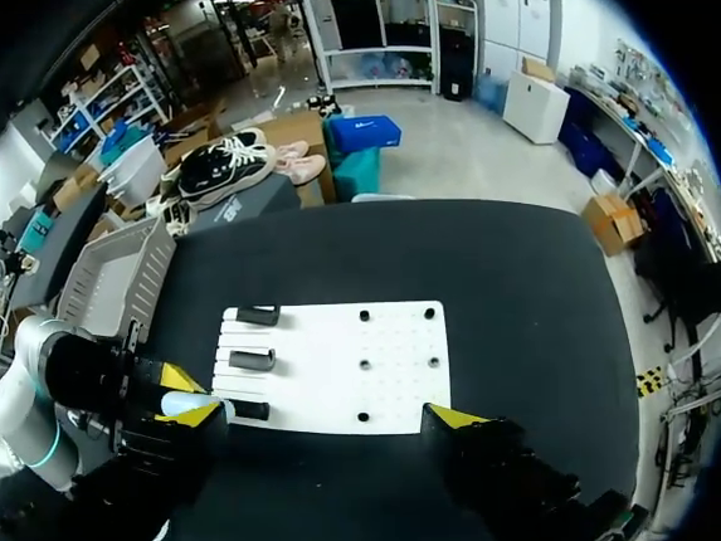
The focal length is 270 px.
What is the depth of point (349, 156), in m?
1.146
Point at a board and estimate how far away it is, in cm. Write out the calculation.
Location: (345, 365)
Edges: (329, 304), (332, 433)
Span in the image = √((332 - 329)² + (433 - 304)²) = 129 px
Real span ≈ 15.8 cm
Distance from the camera = focal length · real span / span in the image = 270 · 15.8 / 129 = 33.1 cm
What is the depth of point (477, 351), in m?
0.284
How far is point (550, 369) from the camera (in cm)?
24.9
